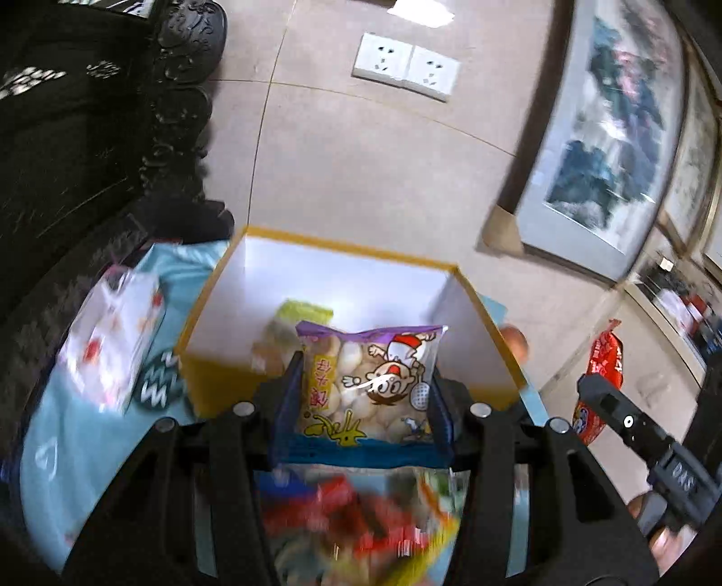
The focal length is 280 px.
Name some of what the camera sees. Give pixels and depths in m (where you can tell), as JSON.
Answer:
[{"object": "white patterned packet", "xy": [113, 343]}, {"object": "open yellow box", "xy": [343, 246], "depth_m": 0.378}, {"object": "double socket", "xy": [406, 66], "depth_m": 0.349}, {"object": "light blue cloth", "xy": [86, 433]}]

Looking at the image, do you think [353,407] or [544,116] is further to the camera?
[544,116]

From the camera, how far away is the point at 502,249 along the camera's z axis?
0.519m

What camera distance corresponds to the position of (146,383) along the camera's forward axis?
0.785ft

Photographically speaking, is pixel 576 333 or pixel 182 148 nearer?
pixel 182 148

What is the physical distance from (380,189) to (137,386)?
1.606 ft

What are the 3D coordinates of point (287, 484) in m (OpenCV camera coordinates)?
(-0.062, 0.167, 0.187)

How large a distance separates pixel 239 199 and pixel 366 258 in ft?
0.908

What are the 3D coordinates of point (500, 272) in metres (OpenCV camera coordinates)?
(0.346, -0.037, 0.622)

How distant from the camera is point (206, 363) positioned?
173 millimetres

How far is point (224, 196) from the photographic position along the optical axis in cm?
46.0

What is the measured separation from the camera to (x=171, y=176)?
34.6 centimetres

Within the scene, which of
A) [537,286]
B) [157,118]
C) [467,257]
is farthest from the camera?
[537,286]

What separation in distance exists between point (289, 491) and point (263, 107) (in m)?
0.525

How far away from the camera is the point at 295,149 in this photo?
428mm

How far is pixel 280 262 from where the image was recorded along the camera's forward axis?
0.386 meters

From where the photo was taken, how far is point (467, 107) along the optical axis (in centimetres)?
39.9

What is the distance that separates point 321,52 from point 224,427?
500mm
